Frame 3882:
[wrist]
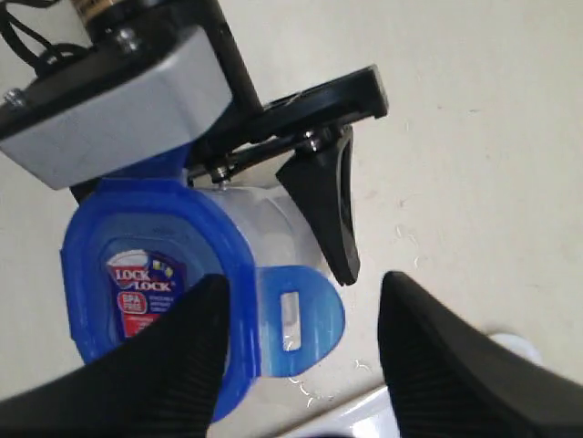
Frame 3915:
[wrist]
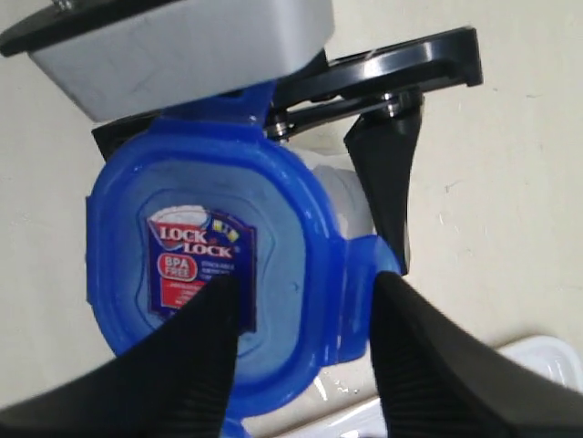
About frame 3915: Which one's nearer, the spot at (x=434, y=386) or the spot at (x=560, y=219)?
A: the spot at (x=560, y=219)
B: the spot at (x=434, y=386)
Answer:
B
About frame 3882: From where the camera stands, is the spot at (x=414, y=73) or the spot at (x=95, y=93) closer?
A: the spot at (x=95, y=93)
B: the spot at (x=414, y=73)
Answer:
A
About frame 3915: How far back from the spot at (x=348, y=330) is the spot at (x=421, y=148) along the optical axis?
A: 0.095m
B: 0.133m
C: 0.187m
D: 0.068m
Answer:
C
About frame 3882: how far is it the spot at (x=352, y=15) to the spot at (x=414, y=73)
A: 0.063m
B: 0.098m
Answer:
A
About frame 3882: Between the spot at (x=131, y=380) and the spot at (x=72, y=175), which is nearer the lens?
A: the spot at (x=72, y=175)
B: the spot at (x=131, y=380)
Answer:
B
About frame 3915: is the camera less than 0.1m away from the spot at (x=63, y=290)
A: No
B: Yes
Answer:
A
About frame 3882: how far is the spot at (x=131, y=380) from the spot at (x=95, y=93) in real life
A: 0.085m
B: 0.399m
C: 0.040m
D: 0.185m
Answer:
A
